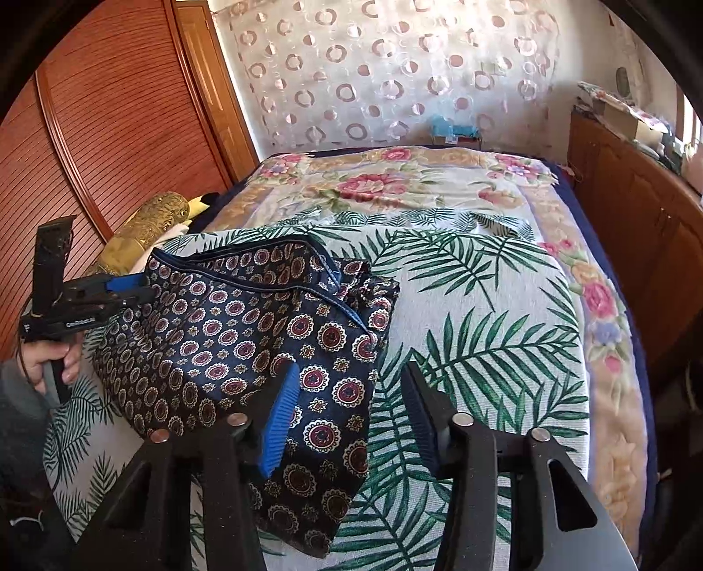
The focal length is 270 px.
1. dist the palm-leaf sheet @ column 483, row 316 to the point at column 533, row 283, in mm?
62 mm
2. Could you figure out which of the point at column 178, row 293 and the patterned shorts @ column 246, row 334 is farther away?
the point at column 178, row 293
3. What's the range from the camera to the palm-leaf sheet @ column 483, row 316, in mm?
184 mm
4. Please compute the straight-line distance between the patterned shorts @ column 246, row 334 and the point at column 178, row 293. (Unit: mm)
103 mm
5. Depth of the point at column 533, row 283 from the viewer, in mm?
192 mm
6. Distance of the point at column 555, row 349 from the lens, in mm?
152 mm
7. What depth does the camera see the point at column 461, row 257 at, in mm?
226 mm
8. Which has the larger distance to the camera, the point at column 213, row 262 or the point at column 476, row 309?
the point at column 213, row 262
